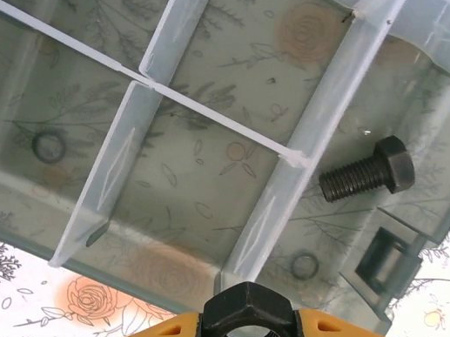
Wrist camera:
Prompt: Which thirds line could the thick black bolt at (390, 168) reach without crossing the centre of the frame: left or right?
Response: Right

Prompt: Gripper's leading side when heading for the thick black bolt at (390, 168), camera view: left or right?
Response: Right

